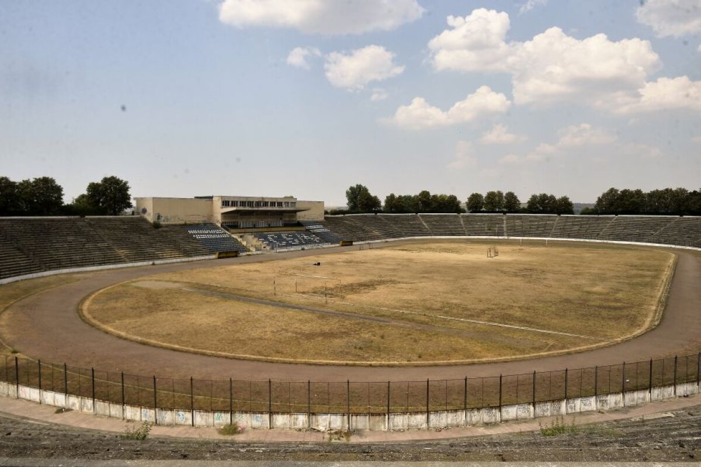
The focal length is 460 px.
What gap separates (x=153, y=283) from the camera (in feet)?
192

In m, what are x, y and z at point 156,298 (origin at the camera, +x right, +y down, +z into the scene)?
(-20.66, 6.92, 48.72)

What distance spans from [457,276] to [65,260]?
59.0 m

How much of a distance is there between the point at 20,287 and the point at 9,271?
8453 mm

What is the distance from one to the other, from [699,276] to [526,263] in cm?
2358

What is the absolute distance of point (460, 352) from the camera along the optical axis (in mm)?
30141

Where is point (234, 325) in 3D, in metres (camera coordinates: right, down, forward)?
(-9.51, 7.57, 37.44)

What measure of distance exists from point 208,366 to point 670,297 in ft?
155

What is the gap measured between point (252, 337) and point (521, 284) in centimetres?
3689

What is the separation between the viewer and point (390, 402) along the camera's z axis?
22219 mm

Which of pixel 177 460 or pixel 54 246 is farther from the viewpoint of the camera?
pixel 54 246

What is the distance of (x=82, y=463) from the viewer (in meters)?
15.1

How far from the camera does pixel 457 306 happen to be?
44156 millimetres

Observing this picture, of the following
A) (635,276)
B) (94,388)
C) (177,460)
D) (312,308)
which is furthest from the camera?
(635,276)

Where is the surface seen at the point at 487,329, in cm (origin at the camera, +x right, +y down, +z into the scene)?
(1077, 753, 3591)

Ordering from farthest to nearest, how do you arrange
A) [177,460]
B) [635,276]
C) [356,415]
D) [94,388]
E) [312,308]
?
[635,276] → [312,308] → [94,388] → [356,415] → [177,460]

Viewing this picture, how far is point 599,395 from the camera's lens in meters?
21.5

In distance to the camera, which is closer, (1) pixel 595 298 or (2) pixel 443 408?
(2) pixel 443 408

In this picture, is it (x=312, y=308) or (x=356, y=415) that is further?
(x=312, y=308)

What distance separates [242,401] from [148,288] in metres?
37.4

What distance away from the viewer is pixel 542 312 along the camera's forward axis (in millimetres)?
41719

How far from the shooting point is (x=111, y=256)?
76.4 m

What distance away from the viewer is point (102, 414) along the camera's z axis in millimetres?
21094
